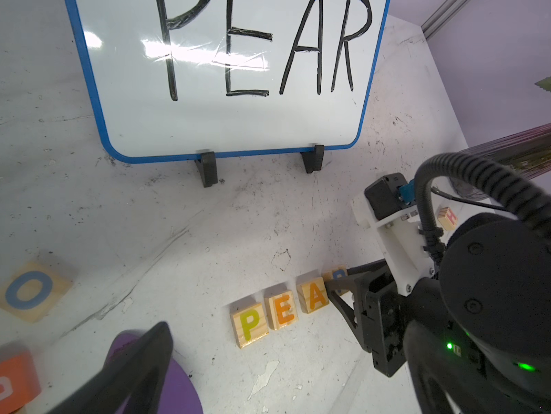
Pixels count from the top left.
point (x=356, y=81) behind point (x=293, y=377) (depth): 4.3 cm.
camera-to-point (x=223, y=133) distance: 24.2 cm.
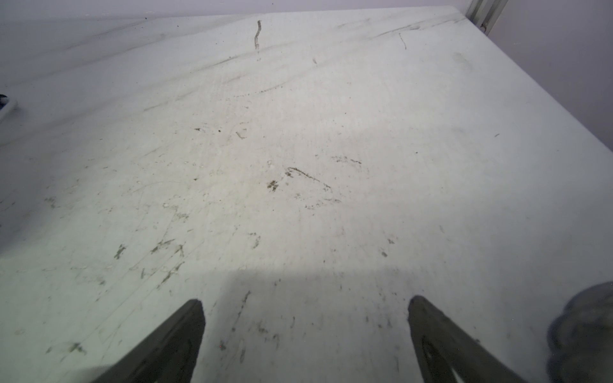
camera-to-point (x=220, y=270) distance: 11.9 cm.
